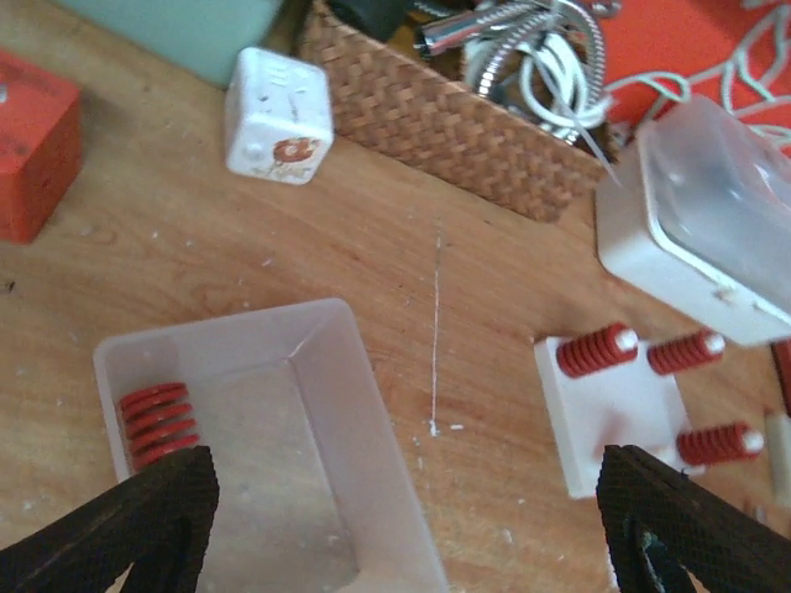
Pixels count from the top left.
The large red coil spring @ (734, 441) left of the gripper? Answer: no
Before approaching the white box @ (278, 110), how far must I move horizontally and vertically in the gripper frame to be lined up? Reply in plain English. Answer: In the gripper frame, pointing the fingers straight at the white box @ (278, 110) calls for a shift of 7.6 cm to the left and 5.2 cm up.
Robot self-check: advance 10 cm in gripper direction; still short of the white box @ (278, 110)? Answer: yes
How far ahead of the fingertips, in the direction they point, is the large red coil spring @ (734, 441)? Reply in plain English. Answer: Looking down the gripper's axis, the fingertips are behind the large red coil spring @ (734, 441) by 22.1 cm.
